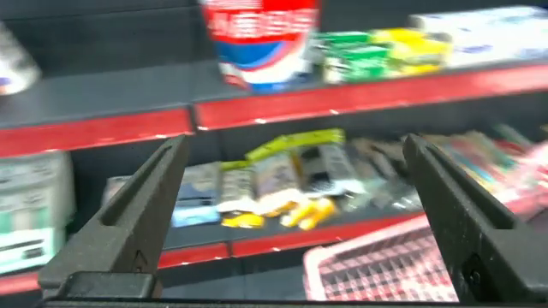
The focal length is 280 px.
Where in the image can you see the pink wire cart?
[394, 265]

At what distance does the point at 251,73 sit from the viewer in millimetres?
402

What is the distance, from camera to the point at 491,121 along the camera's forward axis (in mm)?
1039

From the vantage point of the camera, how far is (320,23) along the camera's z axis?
666mm

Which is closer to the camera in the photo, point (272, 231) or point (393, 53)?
point (393, 53)

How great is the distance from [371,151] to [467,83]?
0.43m

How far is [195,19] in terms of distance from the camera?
2.055ft

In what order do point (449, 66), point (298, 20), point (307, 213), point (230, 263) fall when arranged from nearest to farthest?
point (298, 20) < point (449, 66) < point (307, 213) < point (230, 263)

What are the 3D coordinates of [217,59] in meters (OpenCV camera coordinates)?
(-0.102, -0.174, 0.532)

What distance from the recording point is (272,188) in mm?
761

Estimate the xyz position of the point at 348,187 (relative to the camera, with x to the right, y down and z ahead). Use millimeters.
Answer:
(196, 91, 727)

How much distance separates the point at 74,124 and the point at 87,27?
1.050ft

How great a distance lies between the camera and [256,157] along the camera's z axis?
871 mm

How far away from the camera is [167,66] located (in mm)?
518

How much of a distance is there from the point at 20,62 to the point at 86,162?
1.467 feet

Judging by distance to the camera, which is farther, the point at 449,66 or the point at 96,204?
the point at 96,204

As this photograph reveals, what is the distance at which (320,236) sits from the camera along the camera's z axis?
0.76 meters

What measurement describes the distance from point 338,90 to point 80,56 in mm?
504
